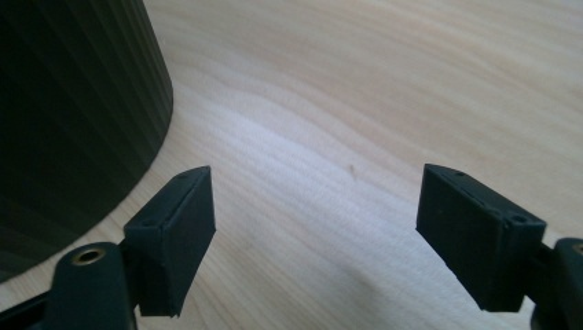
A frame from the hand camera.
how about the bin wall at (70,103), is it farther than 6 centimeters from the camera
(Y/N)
Y
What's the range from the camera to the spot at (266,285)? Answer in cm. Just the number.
12.6
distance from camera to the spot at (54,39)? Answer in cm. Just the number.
9.0
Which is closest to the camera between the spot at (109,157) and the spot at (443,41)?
spot at (109,157)
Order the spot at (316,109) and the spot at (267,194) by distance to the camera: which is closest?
spot at (267,194)
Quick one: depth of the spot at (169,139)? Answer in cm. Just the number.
16.8
